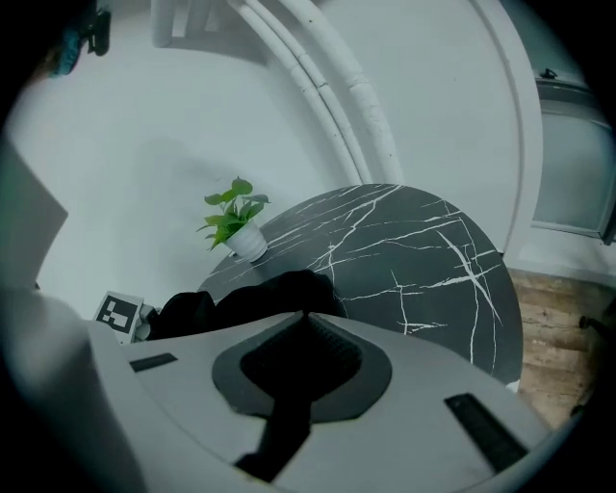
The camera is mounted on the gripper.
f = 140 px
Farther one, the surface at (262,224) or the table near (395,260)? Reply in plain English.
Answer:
Of the surface at (262,224) and the table near (395,260), the one farther from the camera is the surface at (262,224).
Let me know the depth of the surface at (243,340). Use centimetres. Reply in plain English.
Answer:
The z-distance from the camera to the surface at (243,340) is 6.6 centimetres.
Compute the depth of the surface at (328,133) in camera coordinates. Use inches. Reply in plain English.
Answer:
In this image, the depth of the surface at (328,133) is roughly 20.6 inches.
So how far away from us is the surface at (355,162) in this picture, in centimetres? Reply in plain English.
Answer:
The z-distance from the camera to the surface at (355,162) is 56.8 centimetres.
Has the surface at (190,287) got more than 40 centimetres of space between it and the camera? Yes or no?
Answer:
Yes
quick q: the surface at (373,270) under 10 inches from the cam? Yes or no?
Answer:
Yes
